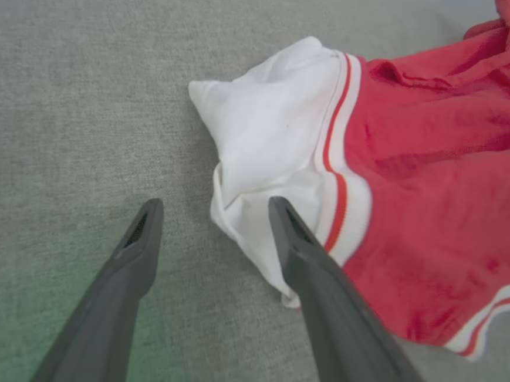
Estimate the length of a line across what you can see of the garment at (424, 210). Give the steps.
Physical span ~ 17.5 cm
Edges: (387, 59), (460, 353)
Apparent span = sqrt((460 - 387)**2 + (353 - 59)**2) = 303 px
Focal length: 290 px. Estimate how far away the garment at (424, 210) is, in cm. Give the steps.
Depth = focal length * physical span / apparent span = 290 * 17.5 / 303 = 16.7 cm
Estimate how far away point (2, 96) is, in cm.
12.7
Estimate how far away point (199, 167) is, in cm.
13.8
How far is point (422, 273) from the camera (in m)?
0.13
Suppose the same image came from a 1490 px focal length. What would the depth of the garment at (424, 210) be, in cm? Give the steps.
Depth = focal length * physical span / apparent span = 1490 * 17.5 / 303 = 86.1 cm
